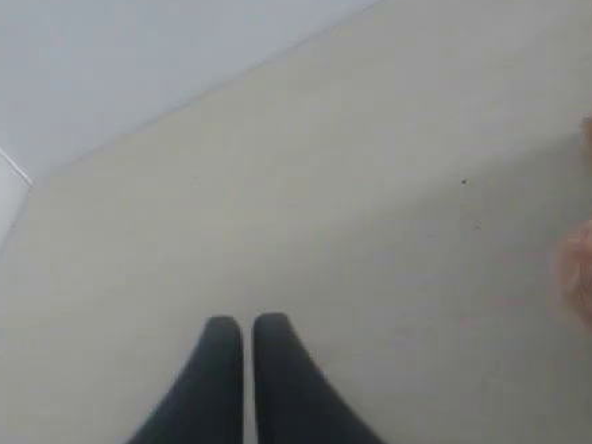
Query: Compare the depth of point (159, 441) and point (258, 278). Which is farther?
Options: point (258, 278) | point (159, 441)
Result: point (258, 278)
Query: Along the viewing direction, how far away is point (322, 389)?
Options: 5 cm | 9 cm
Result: 9 cm
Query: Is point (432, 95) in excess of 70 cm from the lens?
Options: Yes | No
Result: No
